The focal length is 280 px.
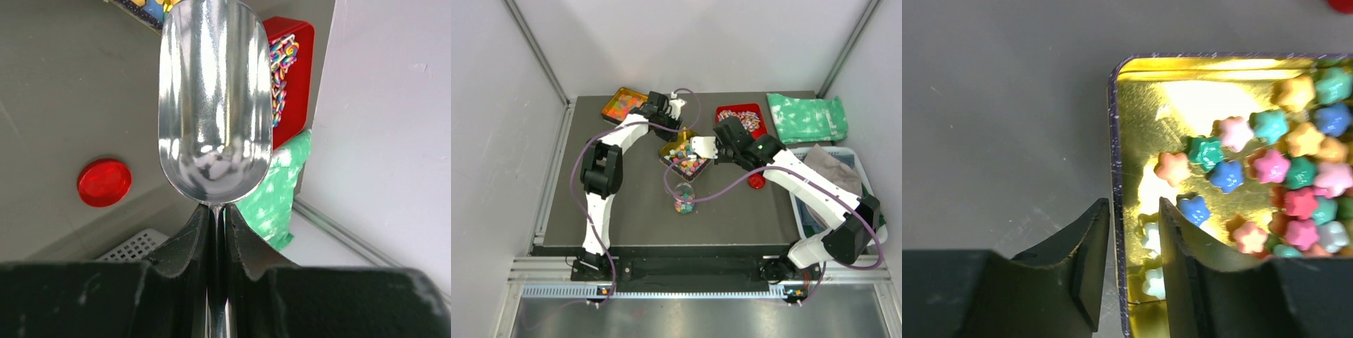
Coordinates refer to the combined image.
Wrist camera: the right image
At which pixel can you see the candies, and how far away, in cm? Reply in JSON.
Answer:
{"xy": [1272, 165], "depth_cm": 18.7}

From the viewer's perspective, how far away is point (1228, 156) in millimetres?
192

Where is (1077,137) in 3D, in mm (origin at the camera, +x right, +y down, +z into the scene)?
(-36, -21, 185)

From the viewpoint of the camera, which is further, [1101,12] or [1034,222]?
[1034,222]

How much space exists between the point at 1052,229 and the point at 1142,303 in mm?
89

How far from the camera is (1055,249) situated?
0.080 m

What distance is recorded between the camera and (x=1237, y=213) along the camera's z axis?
202 millimetres

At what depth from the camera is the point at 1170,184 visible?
0.185m

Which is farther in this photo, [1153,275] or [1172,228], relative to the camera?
[1153,275]

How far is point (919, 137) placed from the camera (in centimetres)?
17.3

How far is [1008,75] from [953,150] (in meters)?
0.060

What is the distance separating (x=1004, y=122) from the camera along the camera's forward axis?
0.178 metres

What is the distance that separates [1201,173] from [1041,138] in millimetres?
111

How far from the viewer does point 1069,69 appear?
0.176m

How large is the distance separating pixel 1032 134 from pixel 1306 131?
7.22 inches

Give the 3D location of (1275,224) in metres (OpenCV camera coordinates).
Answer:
(0.109, 0.041, 0.207)

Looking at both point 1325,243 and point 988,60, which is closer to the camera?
point 988,60

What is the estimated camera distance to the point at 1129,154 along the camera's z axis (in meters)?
0.185
